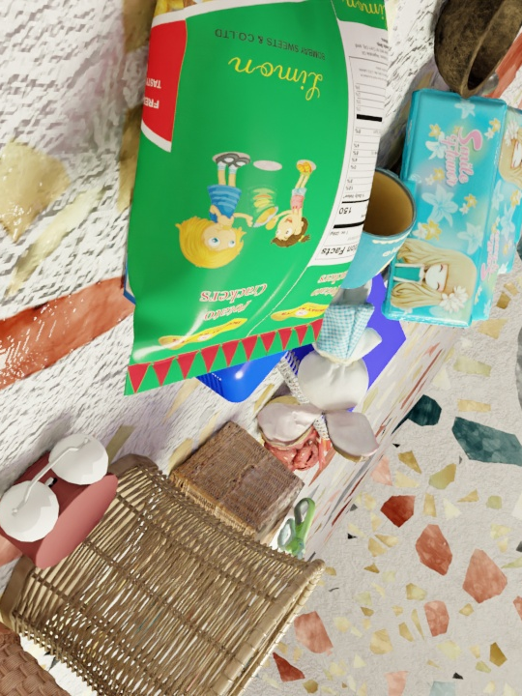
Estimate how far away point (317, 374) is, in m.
0.897
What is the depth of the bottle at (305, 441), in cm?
115.2
